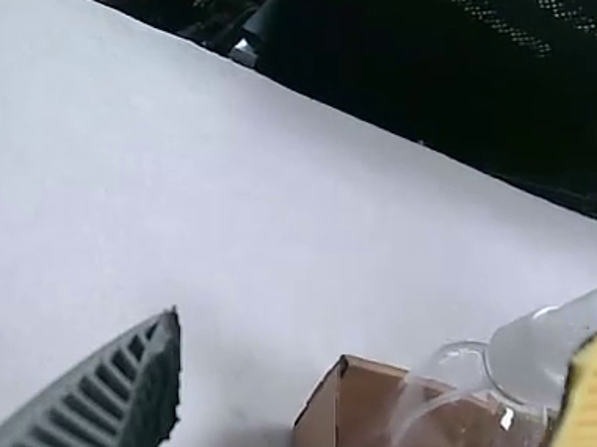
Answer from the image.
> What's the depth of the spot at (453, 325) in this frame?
39.0 cm.
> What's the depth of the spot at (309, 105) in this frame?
49.1 cm.
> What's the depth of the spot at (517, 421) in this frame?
21.4 cm.
